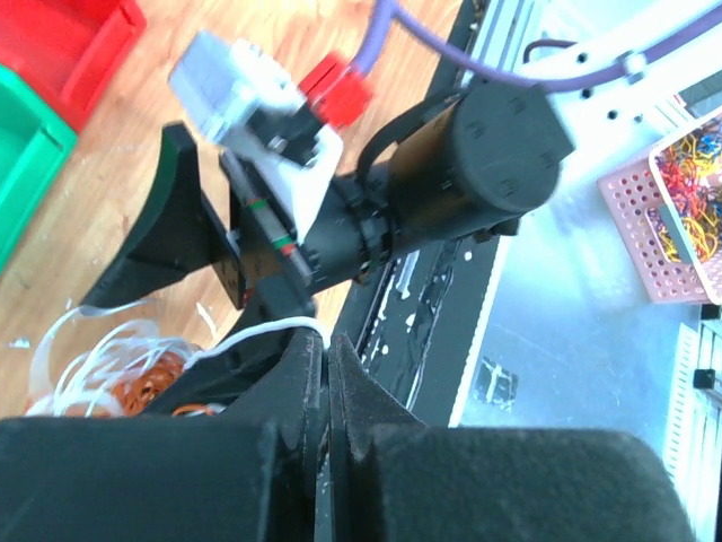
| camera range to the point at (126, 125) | 0.400 meters |
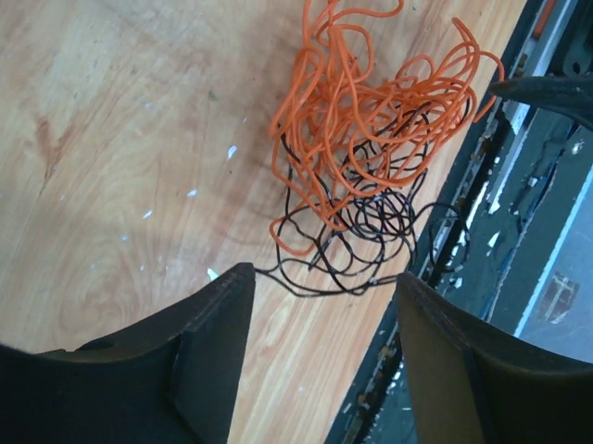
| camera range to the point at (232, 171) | 0.192 meters |
